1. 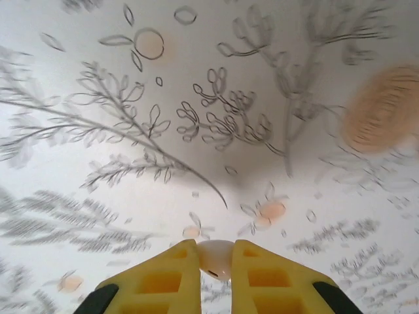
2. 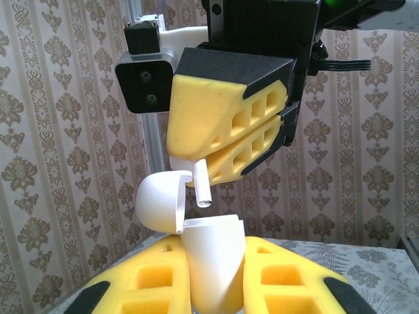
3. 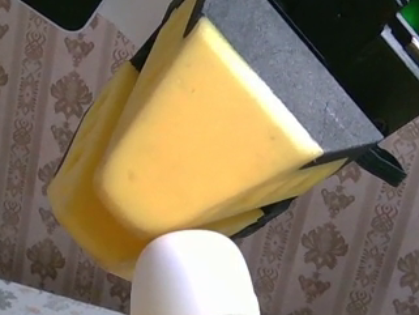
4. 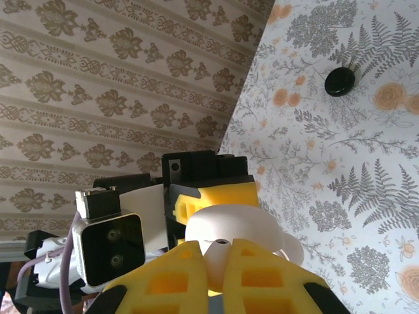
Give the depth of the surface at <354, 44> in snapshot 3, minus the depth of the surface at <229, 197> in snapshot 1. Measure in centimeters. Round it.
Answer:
2
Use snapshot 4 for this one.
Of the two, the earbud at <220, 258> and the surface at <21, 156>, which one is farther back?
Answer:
surface at <21, 156>
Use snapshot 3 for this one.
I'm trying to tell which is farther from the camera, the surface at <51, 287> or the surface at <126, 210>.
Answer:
surface at <51, 287>
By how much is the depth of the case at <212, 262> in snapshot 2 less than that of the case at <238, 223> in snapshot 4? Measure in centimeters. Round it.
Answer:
3
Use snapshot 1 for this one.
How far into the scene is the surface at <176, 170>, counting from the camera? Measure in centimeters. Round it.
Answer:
11
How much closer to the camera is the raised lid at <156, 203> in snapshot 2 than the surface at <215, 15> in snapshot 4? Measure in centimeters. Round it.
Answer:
56
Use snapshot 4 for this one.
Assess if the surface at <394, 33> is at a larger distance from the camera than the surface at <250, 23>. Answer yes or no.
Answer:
No.
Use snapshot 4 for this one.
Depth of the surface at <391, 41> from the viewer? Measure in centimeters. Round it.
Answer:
38
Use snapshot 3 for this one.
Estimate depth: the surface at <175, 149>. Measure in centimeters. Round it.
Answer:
9
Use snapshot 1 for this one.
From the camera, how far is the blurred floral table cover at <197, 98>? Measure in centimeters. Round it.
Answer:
9
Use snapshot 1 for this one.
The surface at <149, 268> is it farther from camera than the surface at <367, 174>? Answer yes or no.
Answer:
No.
